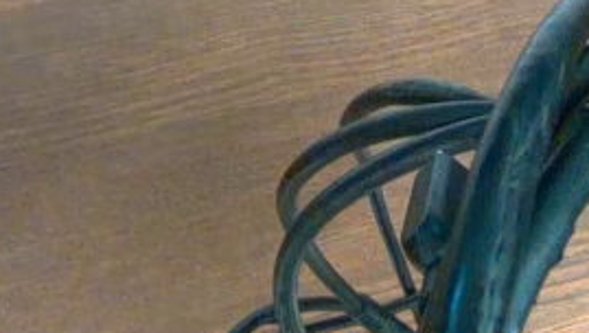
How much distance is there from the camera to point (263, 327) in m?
0.418

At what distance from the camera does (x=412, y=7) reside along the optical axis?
476mm

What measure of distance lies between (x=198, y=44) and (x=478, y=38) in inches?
7.27

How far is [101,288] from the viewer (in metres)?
0.436

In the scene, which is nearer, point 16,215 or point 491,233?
point 491,233

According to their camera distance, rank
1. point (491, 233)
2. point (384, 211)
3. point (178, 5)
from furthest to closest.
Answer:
point (178, 5)
point (384, 211)
point (491, 233)

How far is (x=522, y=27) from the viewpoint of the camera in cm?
46.5

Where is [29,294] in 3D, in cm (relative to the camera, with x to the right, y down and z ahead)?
(-14.5, 7.1, 43.9)

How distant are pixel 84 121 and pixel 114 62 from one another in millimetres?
43

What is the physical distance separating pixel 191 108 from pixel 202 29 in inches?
2.19

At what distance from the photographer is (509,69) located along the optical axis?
1.497 feet

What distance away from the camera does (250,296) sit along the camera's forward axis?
1.401ft

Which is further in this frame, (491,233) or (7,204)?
(7,204)

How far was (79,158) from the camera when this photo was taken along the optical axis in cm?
46.1

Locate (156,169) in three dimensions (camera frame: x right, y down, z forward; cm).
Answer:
(-8.0, 0.1, 45.5)

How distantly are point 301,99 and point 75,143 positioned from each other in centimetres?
13.8

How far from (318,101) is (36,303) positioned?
198 mm

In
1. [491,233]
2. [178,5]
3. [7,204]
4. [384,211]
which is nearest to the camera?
[491,233]

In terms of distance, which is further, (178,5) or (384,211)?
(178,5)

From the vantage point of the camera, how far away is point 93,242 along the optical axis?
0.445m

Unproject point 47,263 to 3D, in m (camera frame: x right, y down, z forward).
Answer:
(-0.137, 0.055, 0.444)

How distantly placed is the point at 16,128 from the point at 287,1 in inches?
7.26

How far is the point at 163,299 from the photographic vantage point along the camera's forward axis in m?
0.431
